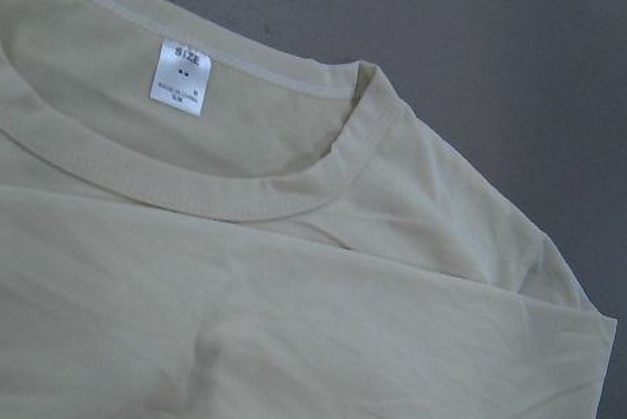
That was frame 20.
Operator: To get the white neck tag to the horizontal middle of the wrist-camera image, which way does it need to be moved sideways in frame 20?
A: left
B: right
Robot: B
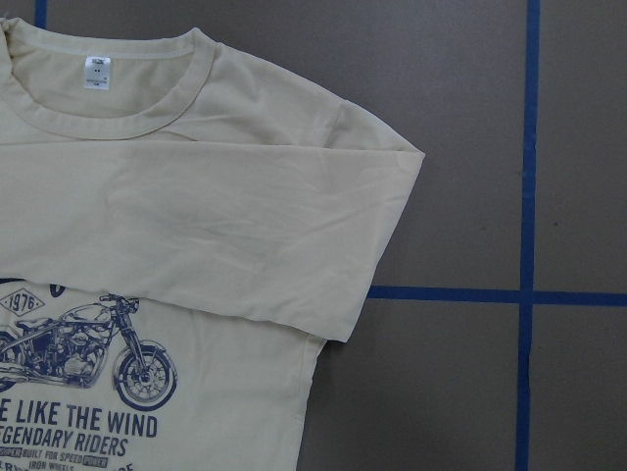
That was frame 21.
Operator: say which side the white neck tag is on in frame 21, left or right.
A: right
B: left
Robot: B
